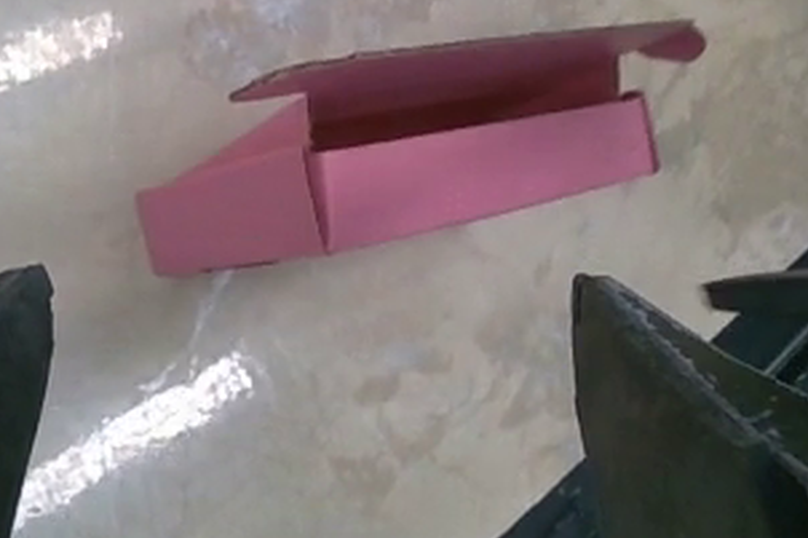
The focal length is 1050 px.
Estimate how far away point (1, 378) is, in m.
0.126
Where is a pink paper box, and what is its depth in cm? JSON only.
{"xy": [440, 137], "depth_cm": 25.5}
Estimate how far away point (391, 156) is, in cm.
24.5
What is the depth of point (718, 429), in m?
0.088
